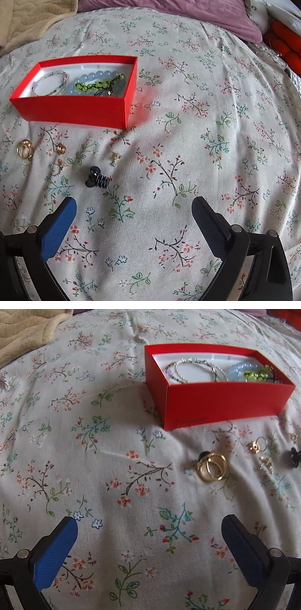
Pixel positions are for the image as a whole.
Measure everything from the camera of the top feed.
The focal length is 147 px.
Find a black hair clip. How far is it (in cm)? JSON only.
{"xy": [98, 178], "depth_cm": 15.7}
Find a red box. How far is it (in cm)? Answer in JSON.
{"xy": [73, 110], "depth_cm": 16.4}
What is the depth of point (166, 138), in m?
0.178
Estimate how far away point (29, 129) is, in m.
0.191
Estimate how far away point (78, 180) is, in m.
0.167
